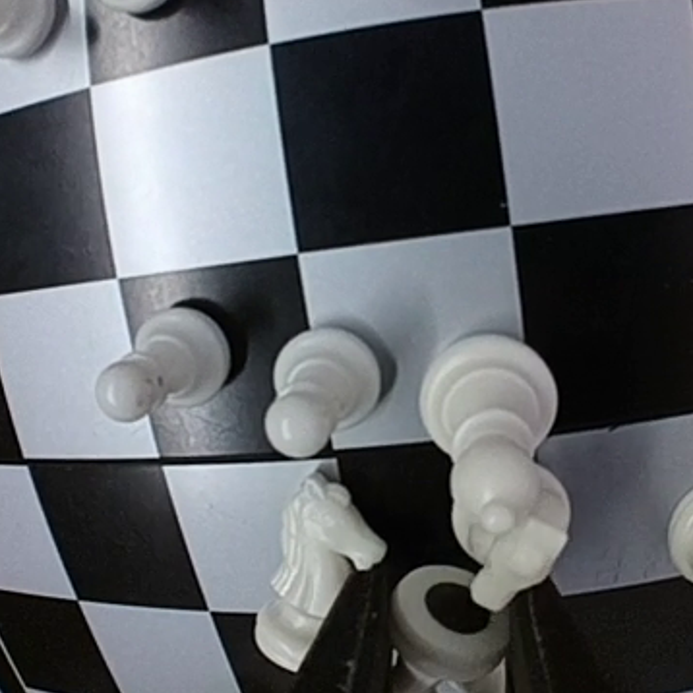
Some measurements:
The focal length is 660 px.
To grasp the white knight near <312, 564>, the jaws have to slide left.
